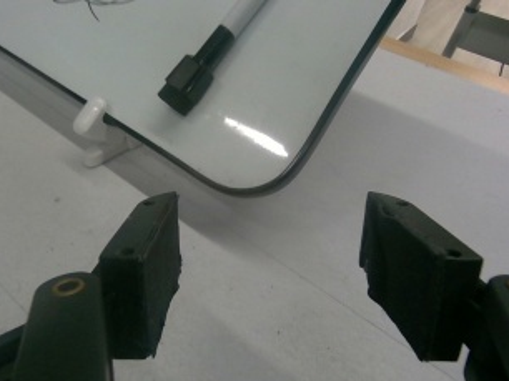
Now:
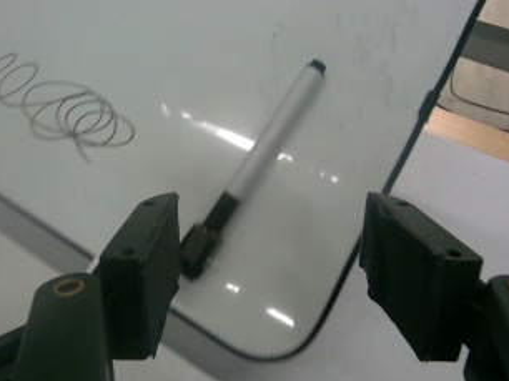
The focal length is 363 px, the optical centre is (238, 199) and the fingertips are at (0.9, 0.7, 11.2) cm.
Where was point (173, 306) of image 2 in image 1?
[159, 145]
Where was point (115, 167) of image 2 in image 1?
[121, 22]
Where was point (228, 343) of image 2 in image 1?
[208, 179]
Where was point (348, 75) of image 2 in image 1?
out of view
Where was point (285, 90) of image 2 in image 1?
out of view
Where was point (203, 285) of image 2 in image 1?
[190, 122]
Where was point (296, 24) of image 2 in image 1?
out of view
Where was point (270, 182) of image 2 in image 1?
[261, 29]
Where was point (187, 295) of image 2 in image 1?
[174, 135]
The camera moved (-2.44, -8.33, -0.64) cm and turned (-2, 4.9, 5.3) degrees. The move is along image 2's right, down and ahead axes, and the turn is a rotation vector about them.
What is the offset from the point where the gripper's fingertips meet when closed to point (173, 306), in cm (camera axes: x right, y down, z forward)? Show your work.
Same point in image 1: (159, 145)
Lens distortion: small
Corrected for the turn = (159, 145) rotated by (2, -4.9, -5.3) degrees = (120, 140)
Parallax in y = 140 - 306 = -166 px
Pixels from centre = 140 - 199 = -59 px
Depth = (focal length × move down - pixels from centre × move ahead) / parallax = (363 × (-8.33) - (-59) × (-0.64)) / (-166) = (-3023.79 - 37.76) / (-166) = -3061.55 / (-166) = 18.4 cm
Right of the camera = (x - centre x) × depth / focal length = (173 - 238) × 18.4 / 363 = -3.3 cm
Down from the camera = (y - centre y) × depth / focal length = (306 - 199) × 18.4 / 363 = 5.4 cm
Offset = (right, down, depth) - fingertips = (-3.3, 5.4, 18.4) - (0.9, 0.7, 11.2) = (-4.2, 4.7, 7.2) cm
If I closed now, would that point be between the fingertips? no
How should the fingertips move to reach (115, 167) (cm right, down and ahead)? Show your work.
Same point in image 1: (121, 22)
Lens distortion: small
Corrected for the turn = (121, 22) rotated by (2, -4.9, -5.3) degrees = (66, 13)
Parallax in y = 13 - 167 = -154 px
Pixels from centre = 13 - 199 = -186 px
Depth = (focal length × move down - pixels from centre × move ahead) / parallax = (363 × (-8.33) - (-186) × (-0.64)) / (-154) = (-3023.79 - 119.04) / (-154) = -3142.83 / (-154) = 20.4 cm
Right of the camera = (x - centre x) × depth / focal length = (115 - 238) × 20.4 / 363 = -6.9 cm
Down from the camera = (y - centre y) × depth / focal length = (167 - 199) × 20.4 / 363 = -1.8 cm
Offset = (right, down, depth) - fingertips = (-6.9, -1.8, 20.4) - (0.9, 0.7, 11.2) = (-7.8, -2.5, 9.2) cm
If I closed now, would that point be between the fingertips? no
